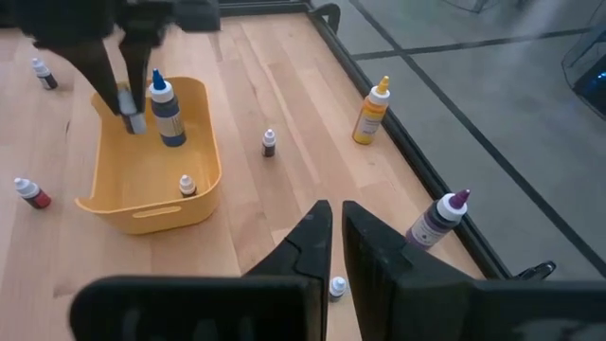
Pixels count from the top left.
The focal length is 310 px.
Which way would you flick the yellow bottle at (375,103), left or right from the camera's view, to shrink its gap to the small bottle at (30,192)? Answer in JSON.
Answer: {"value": "left"}
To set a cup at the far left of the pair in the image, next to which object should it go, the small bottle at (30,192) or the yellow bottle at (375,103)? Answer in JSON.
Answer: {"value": "the small bottle"}
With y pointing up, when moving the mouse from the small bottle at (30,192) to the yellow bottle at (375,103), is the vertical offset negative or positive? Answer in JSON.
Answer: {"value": "positive"}
